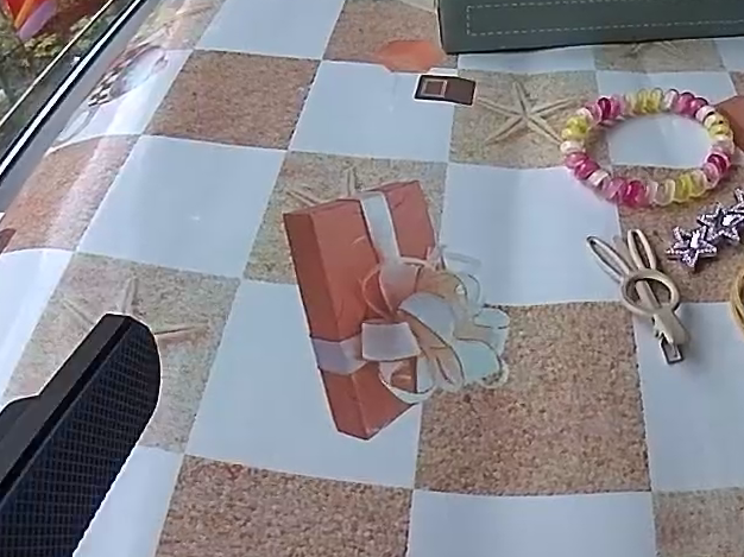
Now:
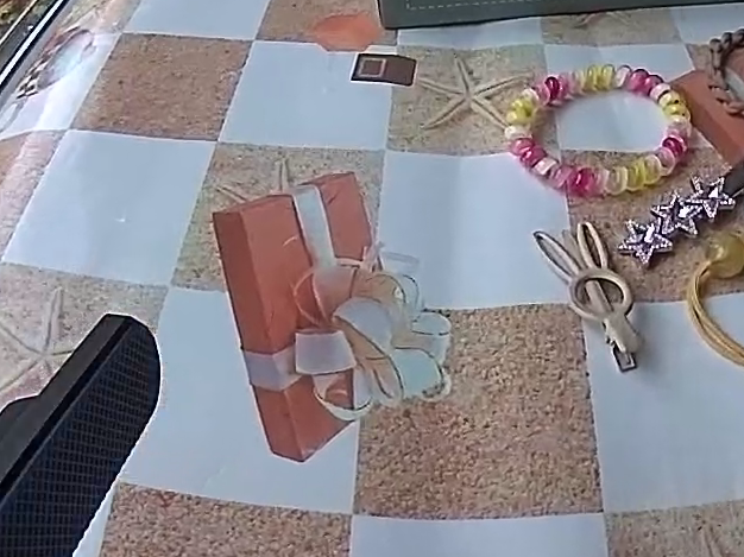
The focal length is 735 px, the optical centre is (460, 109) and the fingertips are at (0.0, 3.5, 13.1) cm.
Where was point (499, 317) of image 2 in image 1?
[556, 313]
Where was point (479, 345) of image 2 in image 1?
[536, 338]
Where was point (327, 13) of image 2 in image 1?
[391, 38]
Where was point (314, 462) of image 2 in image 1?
[378, 440]
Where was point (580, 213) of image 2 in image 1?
[630, 221]
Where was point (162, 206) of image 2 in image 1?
[235, 206]
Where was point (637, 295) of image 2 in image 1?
[684, 295]
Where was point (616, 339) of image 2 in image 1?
[664, 332]
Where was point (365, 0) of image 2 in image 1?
[427, 27]
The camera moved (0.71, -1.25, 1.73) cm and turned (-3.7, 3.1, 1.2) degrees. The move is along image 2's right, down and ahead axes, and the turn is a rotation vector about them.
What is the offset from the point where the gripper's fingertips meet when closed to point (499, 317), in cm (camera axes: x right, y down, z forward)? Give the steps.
Match in image 1: (556, 313)
Lens distortion: small
Without the rotation = (556, 313) rotated by (3.7, -3.1, -1.2) degrees = (518, 260)
Parallax in y = 260 - 317 = -57 px
Pixels from centre = 260 - 109 = 151 px
Depth = (focal length · move down - pixels from centre · move ahead) / parallax = (735 · (-1.25) - 151 · 1.73) / (-57) = (-918.75 - 261.23) / (-57) = -1179.98 / (-57) = 20.7 cm
Right of the camera ≈ 1.2 cm
Down from the camera ≈ 6.0 cm
Offset = (right, down, depth) - fingertips = (1.2, 6.0, 20.7) - (0.0, 3.5, 13.1) = (1.2, 2.5, 7.6) cm
Between the fingers? no
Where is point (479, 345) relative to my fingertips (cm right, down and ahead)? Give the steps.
Match in image 1: (536, 338)
Lens distortion: small
Without the rotation = (536, 338) rotated by (3.7, -3.1, -1.2) degrees = (499, 285)
Parallax in y = 285 - 345 = -60 px
Pixels from centre = 285 - 109 = 176 px
Depth = (focal length · move down - pixels from centre · move ahead) / parallax = (735 · (-1.25) - 176 · 1.73) / (-60) = (-918.75 - 304.48) / (-60) = -1223.23 / (-60) = 20.4 cm
Right of the camera ≈ 0.6 cm
Down from the camera ≈ 6.7 cm
Offset = (right, down, depth) - fingertips = (0.6, 6.7, 20.4) - (0.0, 3.5, 13.1) = (0.6, 3.2, 7.3) cm
Between the fingers? no
